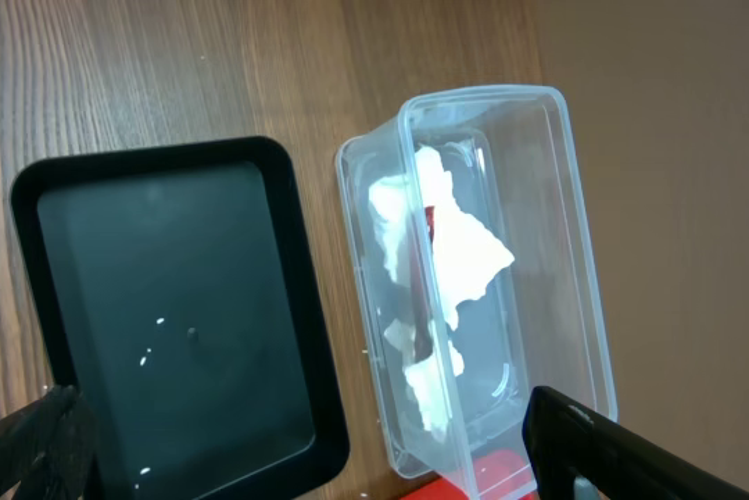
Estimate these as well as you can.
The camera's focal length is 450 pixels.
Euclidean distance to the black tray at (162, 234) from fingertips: 27.2cm
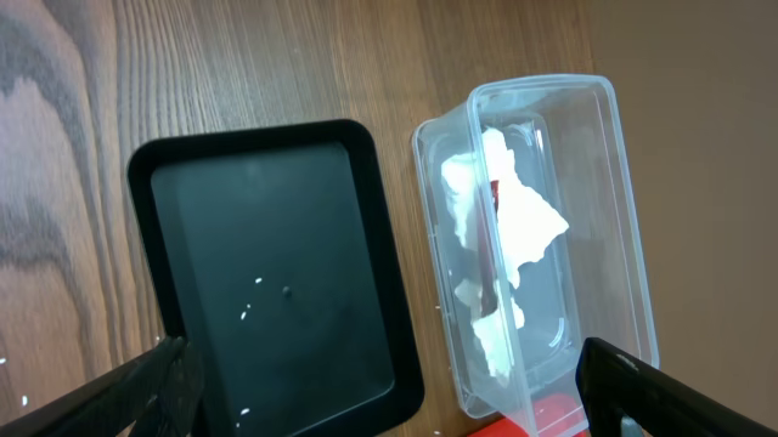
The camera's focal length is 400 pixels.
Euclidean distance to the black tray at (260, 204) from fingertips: 27.2cm
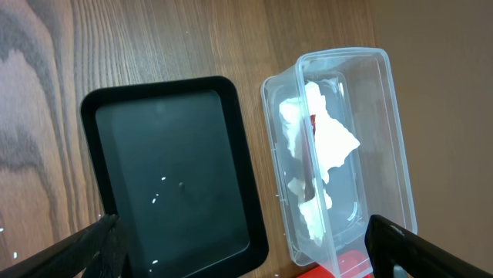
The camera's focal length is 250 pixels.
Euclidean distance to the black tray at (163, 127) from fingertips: 27.3cm
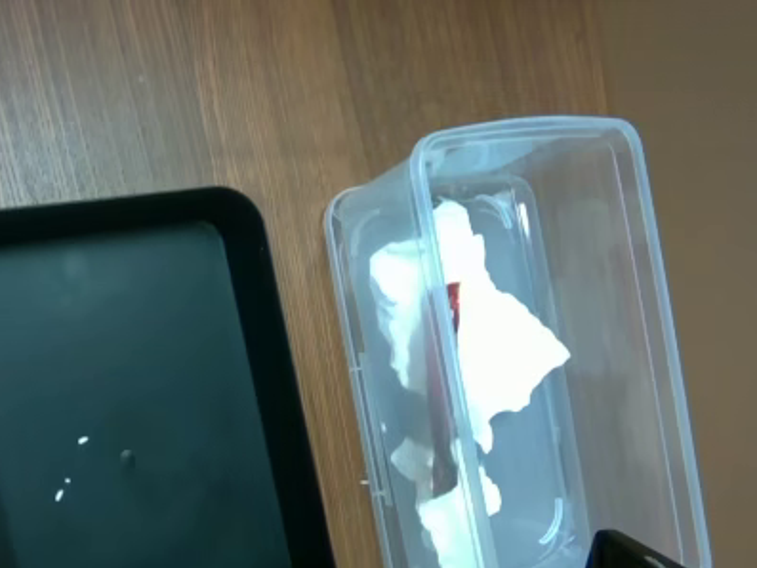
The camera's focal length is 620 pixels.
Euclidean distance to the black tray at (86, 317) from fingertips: 27.2cm
